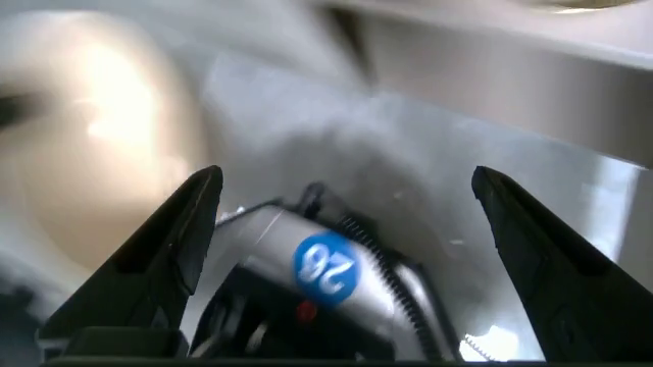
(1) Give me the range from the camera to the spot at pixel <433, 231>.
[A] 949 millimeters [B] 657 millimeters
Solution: B
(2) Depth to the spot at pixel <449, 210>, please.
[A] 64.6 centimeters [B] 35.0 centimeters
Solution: A
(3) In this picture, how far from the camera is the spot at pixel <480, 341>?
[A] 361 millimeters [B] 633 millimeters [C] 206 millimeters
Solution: B
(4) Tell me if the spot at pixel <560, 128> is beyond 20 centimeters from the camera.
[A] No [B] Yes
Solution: B
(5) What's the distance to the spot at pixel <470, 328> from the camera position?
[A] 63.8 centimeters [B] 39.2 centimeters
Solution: A
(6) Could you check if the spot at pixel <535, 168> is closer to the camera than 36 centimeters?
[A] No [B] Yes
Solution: A
